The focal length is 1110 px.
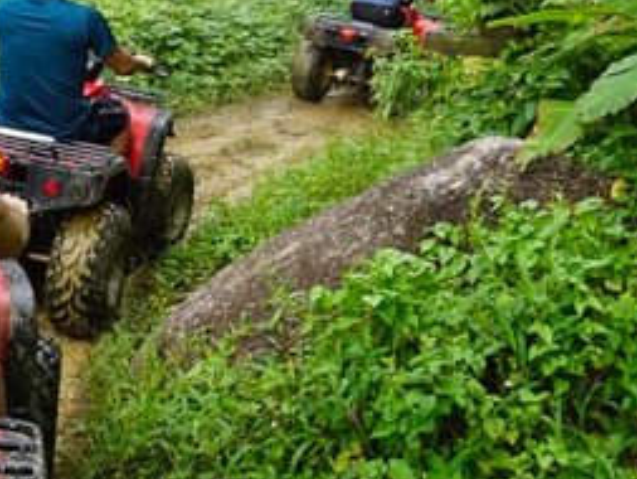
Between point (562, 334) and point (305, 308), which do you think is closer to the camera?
point (562, 334)

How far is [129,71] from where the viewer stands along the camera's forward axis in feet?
17.8

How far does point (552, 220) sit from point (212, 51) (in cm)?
685

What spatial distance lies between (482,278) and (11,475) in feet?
6.26

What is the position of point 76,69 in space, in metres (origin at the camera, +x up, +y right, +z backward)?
(0.81, -1.16, -5.20)

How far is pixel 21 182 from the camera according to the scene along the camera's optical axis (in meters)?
4.88

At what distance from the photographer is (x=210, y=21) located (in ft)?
35.8

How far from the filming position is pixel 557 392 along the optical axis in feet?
11.2

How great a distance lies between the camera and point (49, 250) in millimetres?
5096

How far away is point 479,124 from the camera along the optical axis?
5657 mm

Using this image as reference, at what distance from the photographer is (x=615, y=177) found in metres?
4.53

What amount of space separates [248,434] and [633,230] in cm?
155

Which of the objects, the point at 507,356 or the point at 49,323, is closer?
the point at 507,356

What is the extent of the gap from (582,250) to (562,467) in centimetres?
85

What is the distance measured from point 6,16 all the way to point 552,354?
3.03 m

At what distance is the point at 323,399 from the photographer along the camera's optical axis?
139 inches

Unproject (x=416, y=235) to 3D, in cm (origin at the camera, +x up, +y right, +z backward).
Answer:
(2, 38, -446)

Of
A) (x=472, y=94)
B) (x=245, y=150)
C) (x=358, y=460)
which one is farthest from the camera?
(x=245, y=150)

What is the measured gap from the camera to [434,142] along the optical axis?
611cm

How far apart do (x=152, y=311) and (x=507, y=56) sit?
2.34 meters

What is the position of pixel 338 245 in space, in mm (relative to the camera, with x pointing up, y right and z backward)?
(-20, 76, -4558)

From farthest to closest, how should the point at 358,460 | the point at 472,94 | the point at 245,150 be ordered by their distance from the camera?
the point at 245,150 → the point at 472,94 → the point at 358,460

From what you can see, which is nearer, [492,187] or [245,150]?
[492,187]
